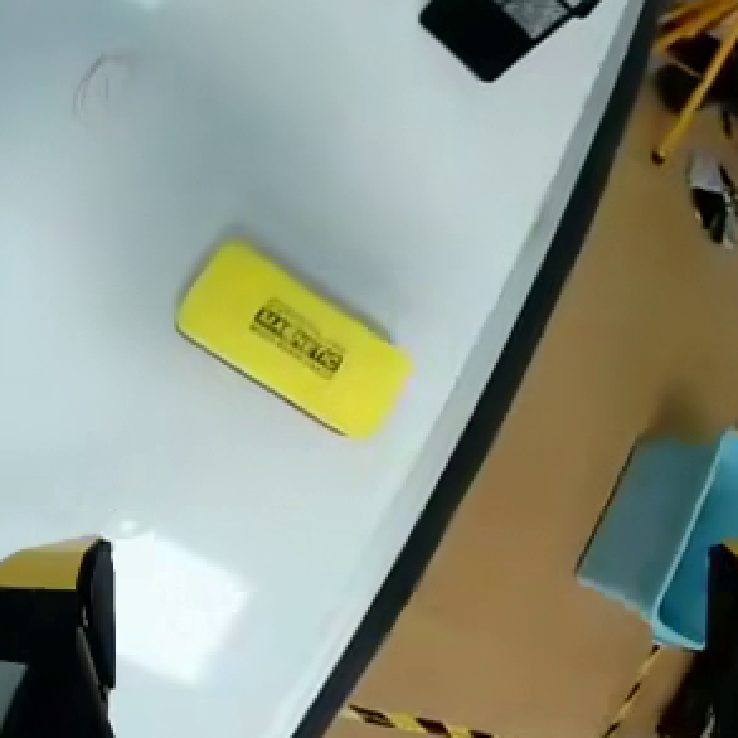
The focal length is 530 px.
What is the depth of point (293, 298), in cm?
24.1
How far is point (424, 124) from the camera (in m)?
0.315
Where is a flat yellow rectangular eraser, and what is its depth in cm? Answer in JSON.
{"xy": [293, 336], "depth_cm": 23.9}
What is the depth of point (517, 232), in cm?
33.5
